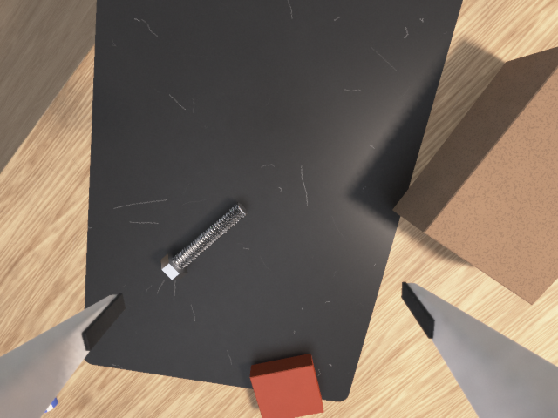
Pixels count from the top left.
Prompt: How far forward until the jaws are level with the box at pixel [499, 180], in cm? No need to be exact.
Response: 15 cm or so.

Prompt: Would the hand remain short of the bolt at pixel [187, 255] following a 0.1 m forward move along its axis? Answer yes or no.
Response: yes

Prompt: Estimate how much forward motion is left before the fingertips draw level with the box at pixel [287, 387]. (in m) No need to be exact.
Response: That'd be 0.19 m.

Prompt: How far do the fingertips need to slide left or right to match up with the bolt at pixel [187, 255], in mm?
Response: Something like 88 mm left.

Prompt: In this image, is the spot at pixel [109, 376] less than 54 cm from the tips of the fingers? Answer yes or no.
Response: yes

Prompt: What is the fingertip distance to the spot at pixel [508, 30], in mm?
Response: My estimate: 336 mm.

